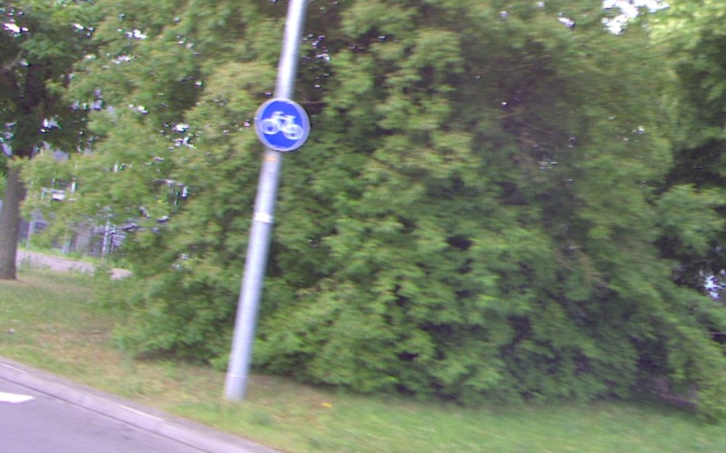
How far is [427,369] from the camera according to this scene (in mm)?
7690

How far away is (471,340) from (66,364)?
145 inches

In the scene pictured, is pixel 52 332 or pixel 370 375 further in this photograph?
pixel 52 332

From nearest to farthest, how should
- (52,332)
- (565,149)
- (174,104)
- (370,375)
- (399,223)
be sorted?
(399,223)
(370,375)
(565,149)
(52,332)
(174,104)

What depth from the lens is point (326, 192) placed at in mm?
7406

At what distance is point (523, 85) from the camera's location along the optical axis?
8867 mm

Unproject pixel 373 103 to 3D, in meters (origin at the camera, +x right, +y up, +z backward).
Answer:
(0.13, 1.15, -7.97)

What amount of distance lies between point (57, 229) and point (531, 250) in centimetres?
468

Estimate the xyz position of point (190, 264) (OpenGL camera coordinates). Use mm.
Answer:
(-1548, -351, -7785)

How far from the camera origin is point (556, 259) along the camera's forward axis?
8.47 meters

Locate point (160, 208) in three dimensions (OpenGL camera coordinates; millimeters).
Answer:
(-1881, 153, -8171)

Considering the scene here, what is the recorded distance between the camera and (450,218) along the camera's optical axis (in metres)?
7.55

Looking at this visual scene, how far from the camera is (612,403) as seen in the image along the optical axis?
923 centimetres

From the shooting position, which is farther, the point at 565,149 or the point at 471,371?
the point at 565,149

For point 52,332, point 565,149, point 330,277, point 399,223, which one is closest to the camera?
point 399,223

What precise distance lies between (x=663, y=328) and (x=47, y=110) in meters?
10.1

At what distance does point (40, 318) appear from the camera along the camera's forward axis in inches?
402

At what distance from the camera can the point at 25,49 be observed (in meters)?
11.1

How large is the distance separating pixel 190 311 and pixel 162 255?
4.36 feet

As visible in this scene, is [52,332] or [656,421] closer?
[656,421]

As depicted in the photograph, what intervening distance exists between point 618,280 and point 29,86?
1010cm

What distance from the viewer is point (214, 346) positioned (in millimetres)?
8248

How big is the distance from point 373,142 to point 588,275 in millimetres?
2608
